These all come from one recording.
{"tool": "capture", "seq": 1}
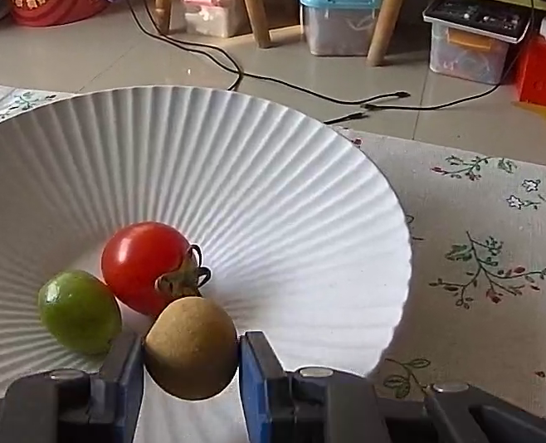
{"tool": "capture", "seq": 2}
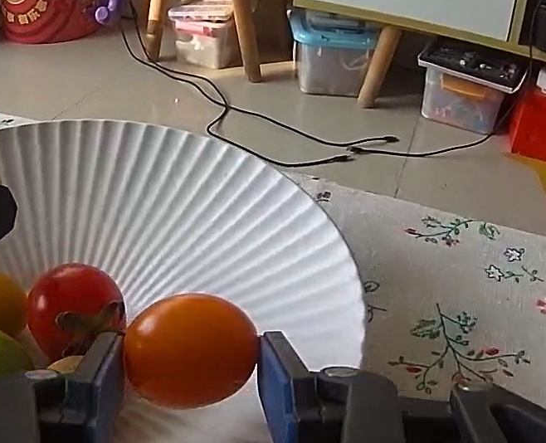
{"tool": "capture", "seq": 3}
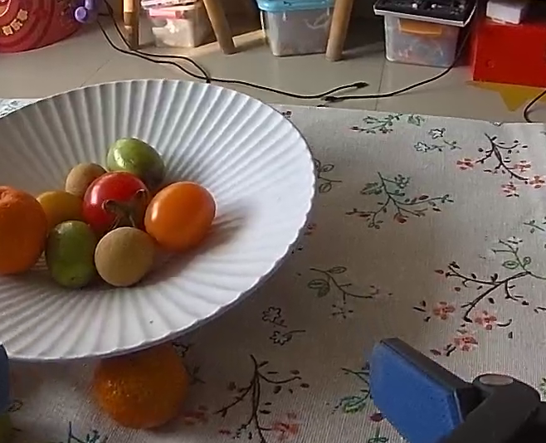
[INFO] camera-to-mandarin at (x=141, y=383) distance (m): 0.22
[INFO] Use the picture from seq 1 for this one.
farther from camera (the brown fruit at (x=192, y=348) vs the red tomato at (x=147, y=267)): red tomato
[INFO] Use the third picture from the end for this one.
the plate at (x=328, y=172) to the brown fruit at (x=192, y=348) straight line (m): 0.14
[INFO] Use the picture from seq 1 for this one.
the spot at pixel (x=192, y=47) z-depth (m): 1.19
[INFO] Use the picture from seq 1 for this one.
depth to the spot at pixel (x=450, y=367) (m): 0.23
